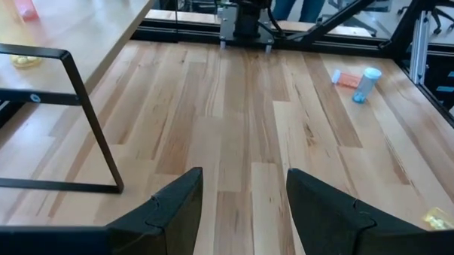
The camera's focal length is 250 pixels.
<question>side-to-side offset of the yellow bottle near <4, 19> from fingertips</question>
<answer>left by 184 millimetres</answer>
<question>Distance of the white cap near <372, 72> from the gripper fingertips?</question>
<answer>approx. 408 millimetres</answer>
<question>How far above or below the gripper's pointing line does the yellow bottle near <4, 19> sit in the in-hand camera?</question>
<answer>up by 77 millimetres</answer>
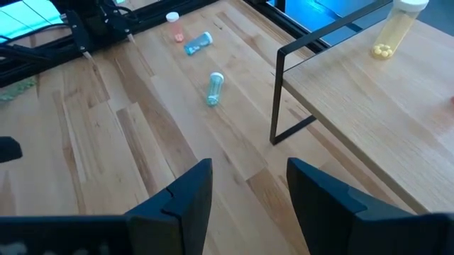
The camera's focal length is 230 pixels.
<question>side-to-side offset of the small medicine bottle near <399, 13> from fingertips</question>
<answer>right by 147 millimetres</answer>
<question>How far above or below the gripper's pointing line does the small medicine bottle near <399, 13> sit in the in-hand camera?</question>
<answer>up by 81 millimetres</answer>
